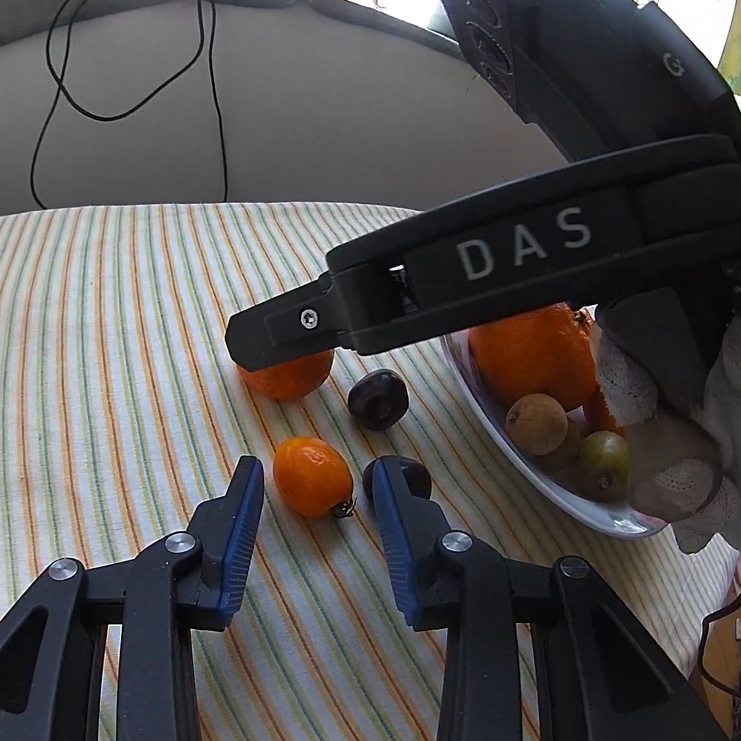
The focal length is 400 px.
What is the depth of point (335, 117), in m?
0.432
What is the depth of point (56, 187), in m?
0.349
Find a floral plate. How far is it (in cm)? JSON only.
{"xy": [541, 486], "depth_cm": 12.1}
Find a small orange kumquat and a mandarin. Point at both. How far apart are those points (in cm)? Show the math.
Small orange kumquat: at (312, 476), depth ≈ 12.2 cm
Mandarin: at (288, 379), depth ≈ 14.7 cm
Difference in the image plane ≈ 3.1 cm
Depth difference = 14.7 - 12.2 = 2.5 cm
Straight-line distance = sqrt(difference in the image plane^2 + depth difference^2) = sqrt(3.1^2 + 2.5^2) = 4.0 cm
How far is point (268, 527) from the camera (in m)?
0.123
